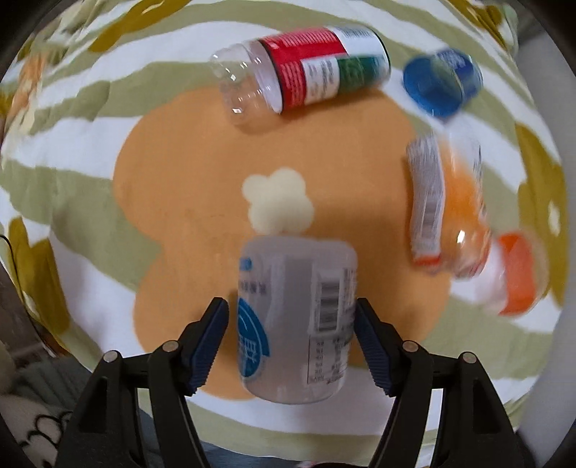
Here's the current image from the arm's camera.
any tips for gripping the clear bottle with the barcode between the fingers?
Close gently on its sides, since thin plastic can crush if squeezed too hard.
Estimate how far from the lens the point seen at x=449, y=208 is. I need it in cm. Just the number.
9.6
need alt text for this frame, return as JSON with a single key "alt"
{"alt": "Black gripper fingers on either side of a clear plastic bottle, with other bottles lying on a flower-patterned cloth"}
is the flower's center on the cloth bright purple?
No, it's cream or off-white.
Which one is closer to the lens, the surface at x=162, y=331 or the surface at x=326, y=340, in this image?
surface at x=326, y=340
